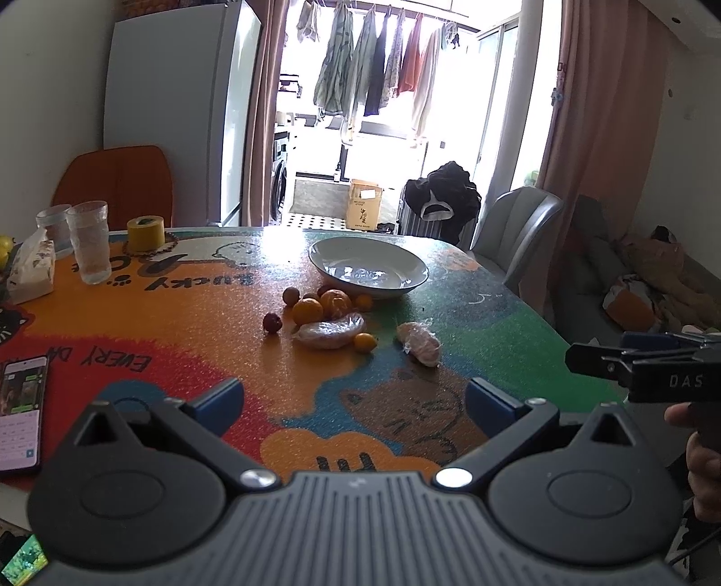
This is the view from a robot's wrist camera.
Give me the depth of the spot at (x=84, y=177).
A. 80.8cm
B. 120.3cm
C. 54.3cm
A
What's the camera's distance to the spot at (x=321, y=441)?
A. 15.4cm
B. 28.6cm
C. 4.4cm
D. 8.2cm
B
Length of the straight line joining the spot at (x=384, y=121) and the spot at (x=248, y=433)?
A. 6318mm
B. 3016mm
B
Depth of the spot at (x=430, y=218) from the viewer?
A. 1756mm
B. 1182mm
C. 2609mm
A
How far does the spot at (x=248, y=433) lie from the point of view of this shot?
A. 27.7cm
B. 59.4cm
A
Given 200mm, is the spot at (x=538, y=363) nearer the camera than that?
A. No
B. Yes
A
